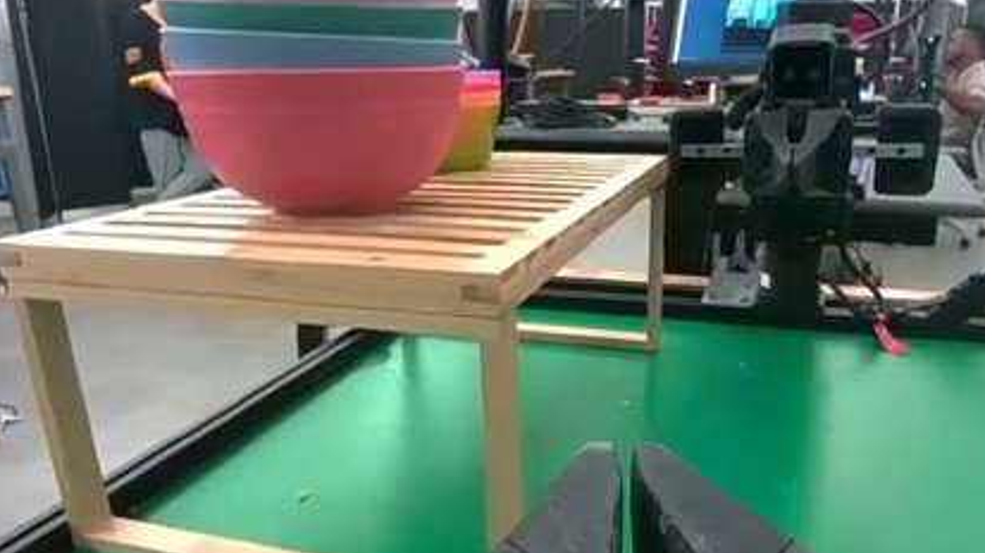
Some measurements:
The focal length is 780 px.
- how far sideways is the red-pink bowl seen at [323, 141] from the tool tip
- 117 millimeters to the left
- am i left of the green bowl seen at [401, 22]
- no
- Given the gripper's current pointing direction, how far ahead of the fingertips is the red-pink bowl seen at [323, 141]?
- roughly 264 millimeters
- I need the approach-axis distance from the fingertips to the green bowl seen at [401, 22].
- roughly 276 millimeters
